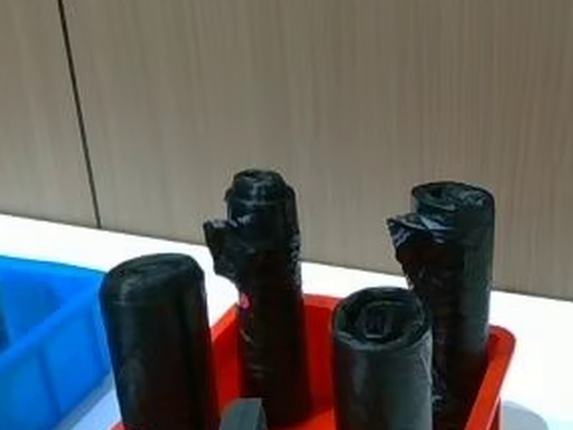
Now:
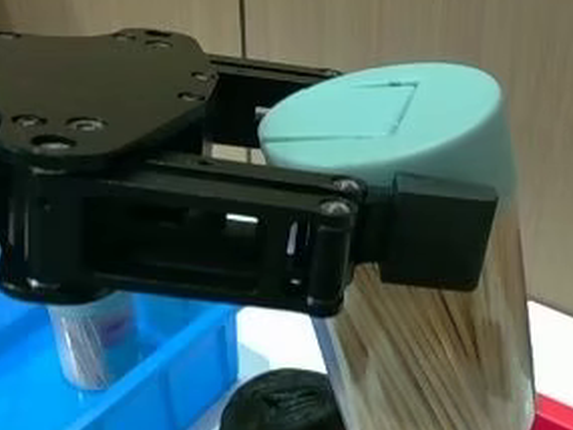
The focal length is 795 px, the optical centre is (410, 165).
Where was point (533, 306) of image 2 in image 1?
[370, 275]
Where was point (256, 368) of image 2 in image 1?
hidden
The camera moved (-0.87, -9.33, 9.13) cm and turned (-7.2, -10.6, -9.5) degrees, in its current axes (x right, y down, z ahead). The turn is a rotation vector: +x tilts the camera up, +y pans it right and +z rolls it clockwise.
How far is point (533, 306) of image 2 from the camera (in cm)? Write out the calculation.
Match in image 1: (370, 275)
Lens distortion: small
Without the rotation = (370, 275) rotated by (7.2, 10.6, 9.5) degrees = (508, 179)
Parallax in y = 179 - 306 = -127 px
Pixels from centre = 179 - 165 = 14 px
Depth = (focal length * move down - pixels from centre * move ahead) / parallax = (795 * (-9.33) - 14 * 9.13) / (-127) = (-7417.35 - 127.82) / (-127) = -7545.17 / (-127) = 59.4 cm
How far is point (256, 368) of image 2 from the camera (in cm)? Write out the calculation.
Match in image 1: hidden, so can't triangulate
Depth by eye: about 51.9 cm
